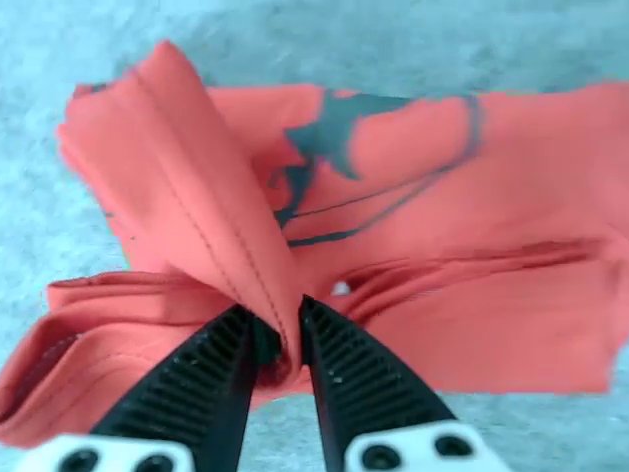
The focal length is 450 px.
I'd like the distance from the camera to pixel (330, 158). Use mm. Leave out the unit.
153
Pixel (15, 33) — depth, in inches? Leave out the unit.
6.0
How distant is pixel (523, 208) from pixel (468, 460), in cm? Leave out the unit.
10.6
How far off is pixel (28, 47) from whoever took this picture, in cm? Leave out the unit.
15.4
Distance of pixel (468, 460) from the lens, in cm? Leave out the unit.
7.2
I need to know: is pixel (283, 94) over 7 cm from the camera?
yes
